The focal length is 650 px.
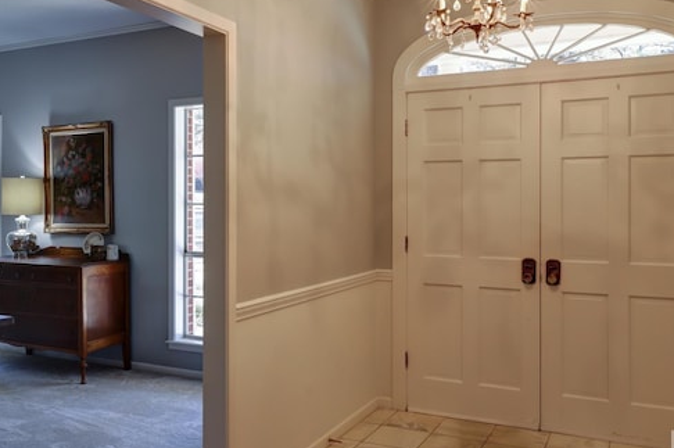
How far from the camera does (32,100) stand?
223 inches

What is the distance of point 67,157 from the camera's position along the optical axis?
5.46 m

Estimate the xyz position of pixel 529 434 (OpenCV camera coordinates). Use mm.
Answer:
(1147, 1260, 3987)

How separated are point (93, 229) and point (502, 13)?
4059 millimetres

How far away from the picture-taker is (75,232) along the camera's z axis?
17.9ft

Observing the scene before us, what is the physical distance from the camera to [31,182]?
5.44 meters

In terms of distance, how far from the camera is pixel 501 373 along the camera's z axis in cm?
415

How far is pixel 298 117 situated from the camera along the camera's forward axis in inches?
135

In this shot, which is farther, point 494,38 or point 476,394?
point 476,394

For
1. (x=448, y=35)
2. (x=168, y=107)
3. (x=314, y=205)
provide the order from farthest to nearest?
(x=168, y=107)
(x=314, y=205)
(x=448, y=35)

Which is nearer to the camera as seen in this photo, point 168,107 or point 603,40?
point 603,40

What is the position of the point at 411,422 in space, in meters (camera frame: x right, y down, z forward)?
(0.47, 1.25, 4.17)

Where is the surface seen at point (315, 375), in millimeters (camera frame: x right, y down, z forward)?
(-120, 833, 3615)

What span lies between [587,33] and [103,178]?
3793 mm

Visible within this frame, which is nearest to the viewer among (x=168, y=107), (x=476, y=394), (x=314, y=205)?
(x=314, y=205)

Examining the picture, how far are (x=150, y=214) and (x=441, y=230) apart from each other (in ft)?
7.81

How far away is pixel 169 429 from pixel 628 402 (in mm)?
2714

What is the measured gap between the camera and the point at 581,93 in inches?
153

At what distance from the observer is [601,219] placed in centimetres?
389

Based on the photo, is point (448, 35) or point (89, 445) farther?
point (89, 445)

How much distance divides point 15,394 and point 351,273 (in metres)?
2.61

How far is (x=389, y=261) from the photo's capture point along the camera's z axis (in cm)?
440

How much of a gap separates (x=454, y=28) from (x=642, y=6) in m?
1.82
